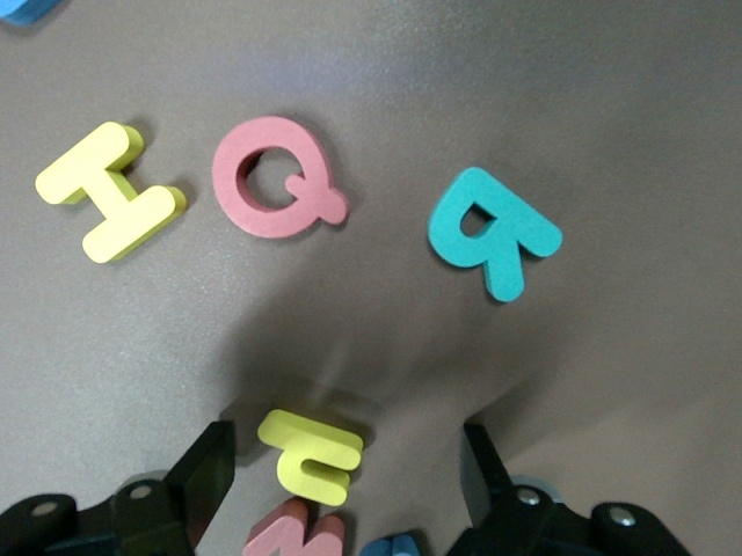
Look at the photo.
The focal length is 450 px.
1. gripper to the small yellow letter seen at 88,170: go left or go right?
Left, as far as I can tell.
